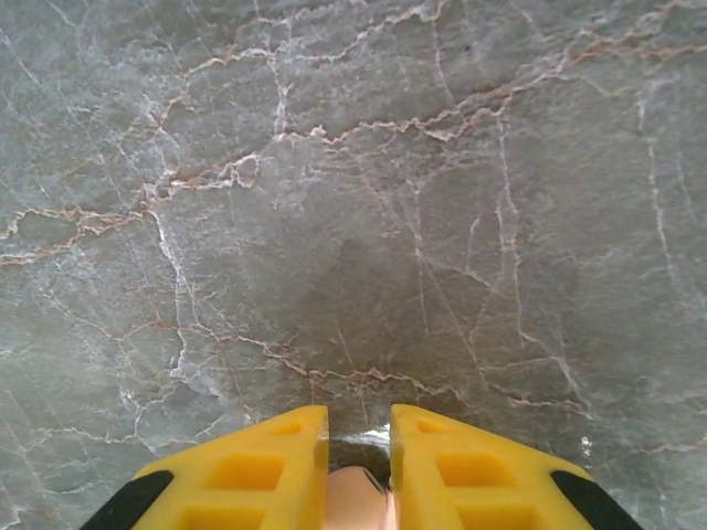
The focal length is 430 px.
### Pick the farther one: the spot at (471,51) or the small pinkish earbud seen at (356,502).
The small pinkish earbud seen at (356,502) sits farther back.

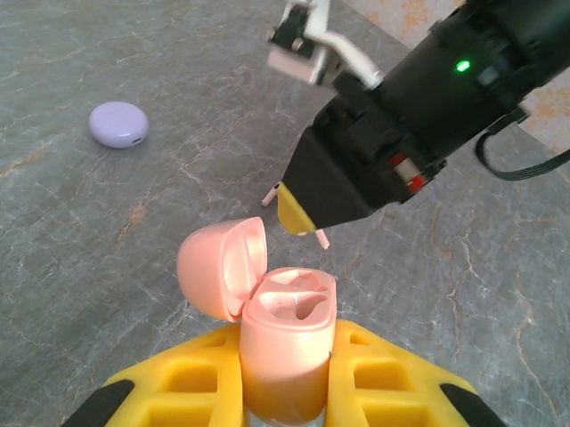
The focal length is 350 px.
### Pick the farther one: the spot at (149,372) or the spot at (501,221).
The spot at (501,221) sits farther back.

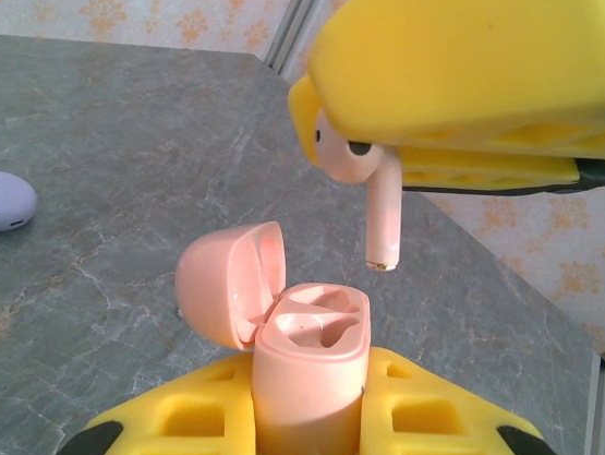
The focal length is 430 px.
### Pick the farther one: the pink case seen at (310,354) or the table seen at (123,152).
The table sits farther back.

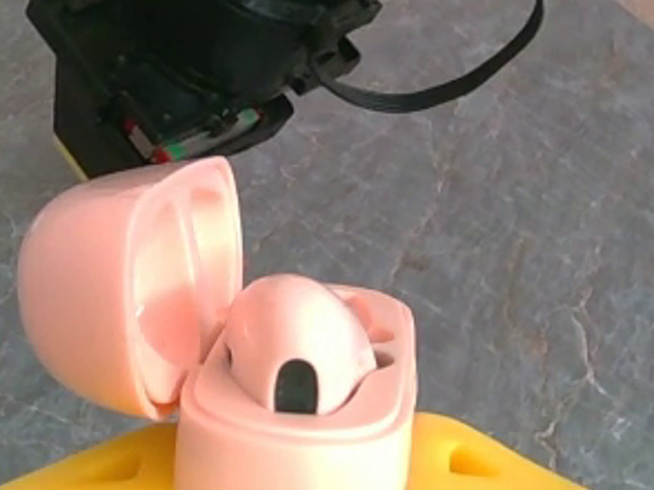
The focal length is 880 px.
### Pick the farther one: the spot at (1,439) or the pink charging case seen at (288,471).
The spot at (1,439) sits farther back.

